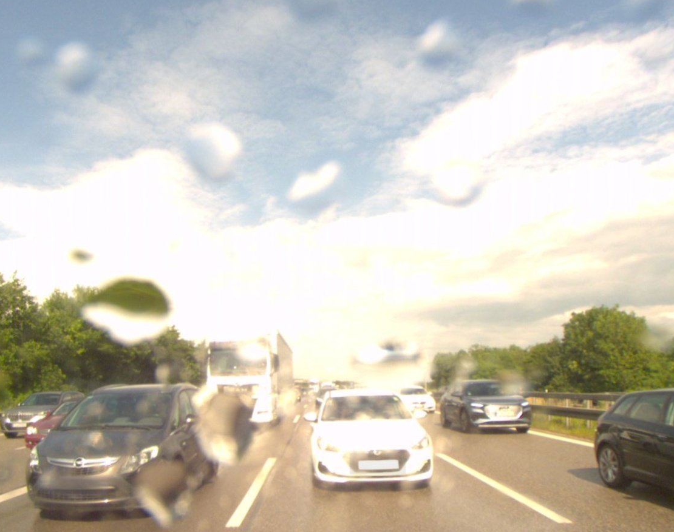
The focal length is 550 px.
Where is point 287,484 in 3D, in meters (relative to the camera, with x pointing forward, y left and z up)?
(8.69, 0.85, -3.63)

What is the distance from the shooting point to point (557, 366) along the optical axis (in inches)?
3001

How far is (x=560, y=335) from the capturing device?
3093 inches

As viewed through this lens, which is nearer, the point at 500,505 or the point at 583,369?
the point at 500,505

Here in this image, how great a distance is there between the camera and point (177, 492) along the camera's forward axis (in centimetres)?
662

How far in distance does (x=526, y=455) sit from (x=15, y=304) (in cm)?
3156

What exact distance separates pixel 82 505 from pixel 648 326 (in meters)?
71.6

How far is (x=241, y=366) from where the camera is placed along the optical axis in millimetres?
21925

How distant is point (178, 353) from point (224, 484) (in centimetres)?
5486

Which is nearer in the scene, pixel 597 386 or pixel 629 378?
pixel 629 378

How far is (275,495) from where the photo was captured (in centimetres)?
769

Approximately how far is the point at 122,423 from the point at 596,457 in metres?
7.20

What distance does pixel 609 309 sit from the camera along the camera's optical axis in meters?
67.9

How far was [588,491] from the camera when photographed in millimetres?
8001

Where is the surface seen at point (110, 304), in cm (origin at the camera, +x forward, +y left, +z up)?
(4281, 1825, -296)

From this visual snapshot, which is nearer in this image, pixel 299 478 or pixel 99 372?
pixel 299 478

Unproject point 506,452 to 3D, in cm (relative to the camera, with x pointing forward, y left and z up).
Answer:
(1231, -378, -421)

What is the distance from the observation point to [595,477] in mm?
8054

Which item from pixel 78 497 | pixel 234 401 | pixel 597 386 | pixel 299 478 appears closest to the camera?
pixel 78 497

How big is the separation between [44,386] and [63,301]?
33.6ft

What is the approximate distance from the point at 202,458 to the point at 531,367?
80297mm

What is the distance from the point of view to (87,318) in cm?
3961

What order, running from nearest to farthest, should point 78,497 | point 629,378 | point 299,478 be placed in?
point 78,497, point 299,478, point 629,378
